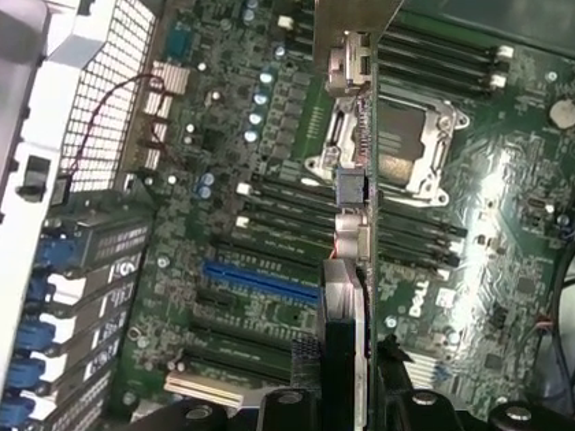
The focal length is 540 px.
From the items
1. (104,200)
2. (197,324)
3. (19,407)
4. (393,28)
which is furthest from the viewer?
(197,324)

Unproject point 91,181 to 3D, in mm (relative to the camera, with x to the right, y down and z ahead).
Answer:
(-109, -19, 306)

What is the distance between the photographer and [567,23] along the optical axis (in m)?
0.305

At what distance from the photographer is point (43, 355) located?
278 mm

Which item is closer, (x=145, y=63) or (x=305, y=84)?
(x=145, y=63)

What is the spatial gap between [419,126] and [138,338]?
245 mm

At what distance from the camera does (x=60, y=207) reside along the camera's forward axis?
0.249 m

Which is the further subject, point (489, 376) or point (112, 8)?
point (489, 376)

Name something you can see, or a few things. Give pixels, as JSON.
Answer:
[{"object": "card", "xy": [352, 311]}]

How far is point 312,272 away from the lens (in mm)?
374

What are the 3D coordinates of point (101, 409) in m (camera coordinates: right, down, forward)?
(-0.127, 0.133, 0.383)

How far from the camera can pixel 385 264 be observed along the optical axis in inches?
14.73

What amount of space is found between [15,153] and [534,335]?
15.63 inches

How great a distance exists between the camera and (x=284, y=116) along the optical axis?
36.6cm

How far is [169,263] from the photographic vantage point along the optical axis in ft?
1.257

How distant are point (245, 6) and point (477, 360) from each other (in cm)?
29.4

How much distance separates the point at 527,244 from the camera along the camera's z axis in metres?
0.368

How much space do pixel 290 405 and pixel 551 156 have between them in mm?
324
